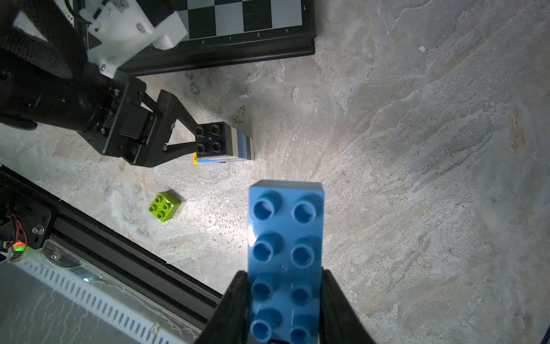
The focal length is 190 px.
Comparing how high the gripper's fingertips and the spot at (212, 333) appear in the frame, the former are higher.
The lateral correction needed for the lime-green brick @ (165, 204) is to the left.
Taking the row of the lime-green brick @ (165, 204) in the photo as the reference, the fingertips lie below it.
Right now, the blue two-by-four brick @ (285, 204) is 4.3 cm from the gripper tips.
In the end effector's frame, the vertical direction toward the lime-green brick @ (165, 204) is down.
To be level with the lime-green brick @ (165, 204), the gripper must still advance 18.2 cm.
